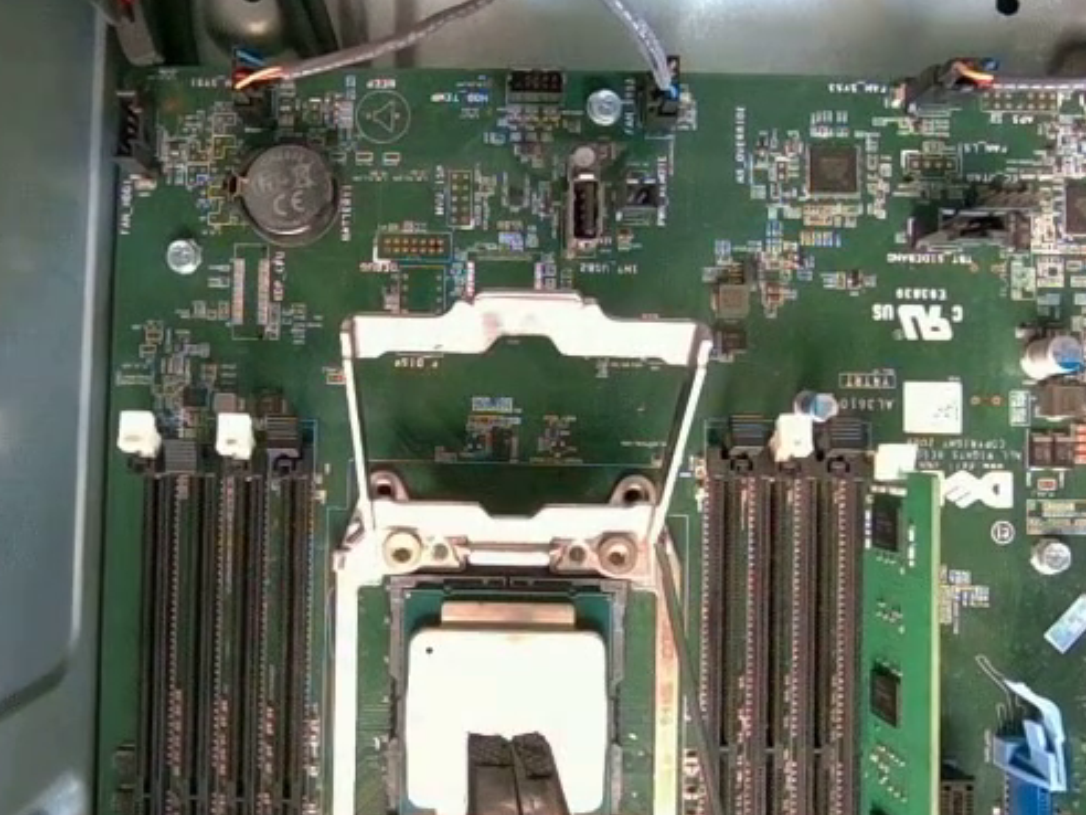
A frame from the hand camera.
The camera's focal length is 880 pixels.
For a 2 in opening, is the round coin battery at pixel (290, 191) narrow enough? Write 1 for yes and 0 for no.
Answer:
1
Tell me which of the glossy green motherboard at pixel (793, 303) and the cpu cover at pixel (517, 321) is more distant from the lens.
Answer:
the glossy green motherboard
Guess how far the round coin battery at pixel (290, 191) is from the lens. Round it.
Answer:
19 cm
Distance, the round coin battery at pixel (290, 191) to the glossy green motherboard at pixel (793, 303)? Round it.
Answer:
11 cm
